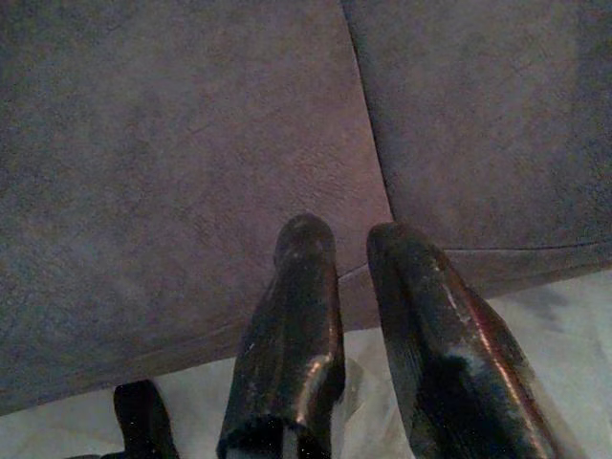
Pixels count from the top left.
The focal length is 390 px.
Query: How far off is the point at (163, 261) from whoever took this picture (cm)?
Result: 23.3 centimeters
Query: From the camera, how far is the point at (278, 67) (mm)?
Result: 255 millimeters
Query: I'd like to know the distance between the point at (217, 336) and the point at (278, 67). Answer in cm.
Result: 18.3 centimeters
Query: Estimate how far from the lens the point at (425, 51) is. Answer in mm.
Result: 263 millimeters
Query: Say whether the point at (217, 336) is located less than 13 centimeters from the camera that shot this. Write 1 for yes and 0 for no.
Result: 0
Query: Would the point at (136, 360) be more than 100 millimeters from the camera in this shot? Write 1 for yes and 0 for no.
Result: 1
